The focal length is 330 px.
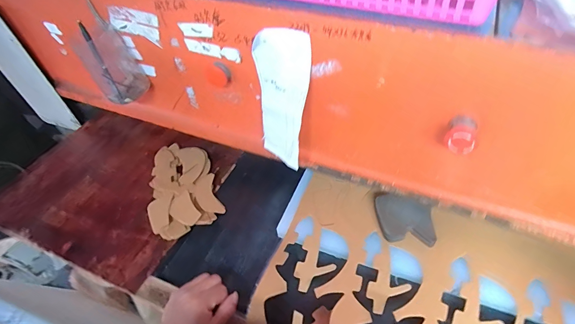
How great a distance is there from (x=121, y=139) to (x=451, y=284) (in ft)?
2.471

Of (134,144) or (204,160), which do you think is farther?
(134,144)

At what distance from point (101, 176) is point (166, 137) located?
14.9cm

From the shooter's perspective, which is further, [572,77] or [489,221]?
[489,221]

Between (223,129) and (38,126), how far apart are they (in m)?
2.173

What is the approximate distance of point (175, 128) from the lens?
68.8cm

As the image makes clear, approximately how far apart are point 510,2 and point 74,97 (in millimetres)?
855

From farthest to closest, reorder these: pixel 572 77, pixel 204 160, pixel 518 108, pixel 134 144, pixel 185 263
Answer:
pixel 134 144 → pixel 204 160 → pixel 185 263 → pixel 518 108 → pixel 572 77

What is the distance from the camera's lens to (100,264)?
0.593m

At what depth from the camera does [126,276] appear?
1.883ft

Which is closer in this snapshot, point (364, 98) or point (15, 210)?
point (364, 98)

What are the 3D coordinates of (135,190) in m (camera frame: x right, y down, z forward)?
(-0.299, 0.055, 0.691)

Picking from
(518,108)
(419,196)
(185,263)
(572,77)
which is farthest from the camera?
(185,263)

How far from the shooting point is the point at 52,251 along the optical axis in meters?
0.624

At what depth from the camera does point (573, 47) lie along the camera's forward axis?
0.972ft

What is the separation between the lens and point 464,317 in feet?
1.444

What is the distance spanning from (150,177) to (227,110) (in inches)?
9.15

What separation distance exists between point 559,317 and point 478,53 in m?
0.369

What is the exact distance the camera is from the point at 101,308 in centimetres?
124.3

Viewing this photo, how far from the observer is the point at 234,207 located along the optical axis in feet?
2.072

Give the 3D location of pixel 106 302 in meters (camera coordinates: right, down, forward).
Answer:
(-0.632, 0.493, 1.258)

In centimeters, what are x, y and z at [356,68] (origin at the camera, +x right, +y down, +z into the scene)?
(8.8, -11.9, 41.2)

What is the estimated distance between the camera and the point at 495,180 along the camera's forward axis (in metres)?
0.433
